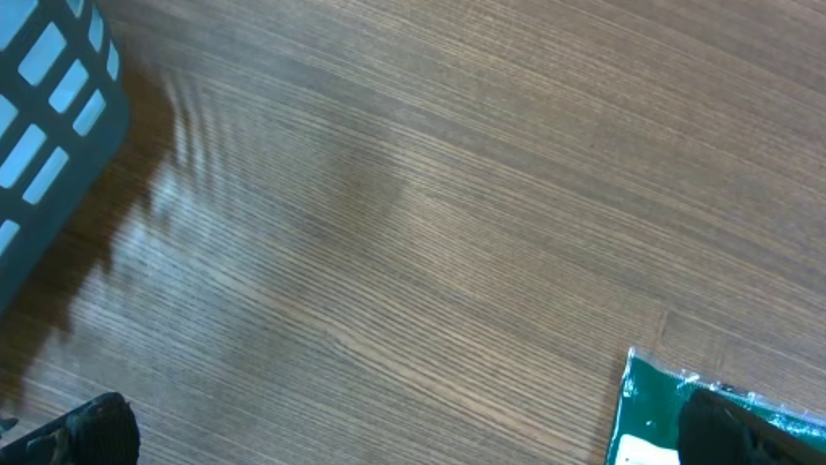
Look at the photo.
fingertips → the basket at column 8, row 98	7 inches
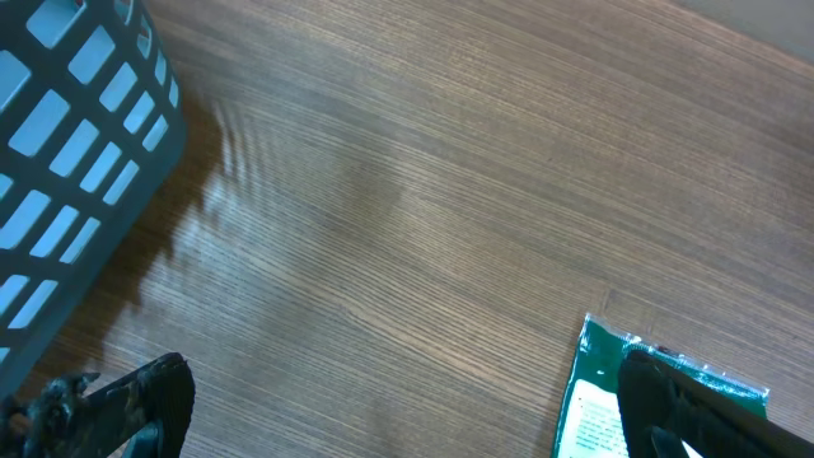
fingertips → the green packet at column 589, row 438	9 inches
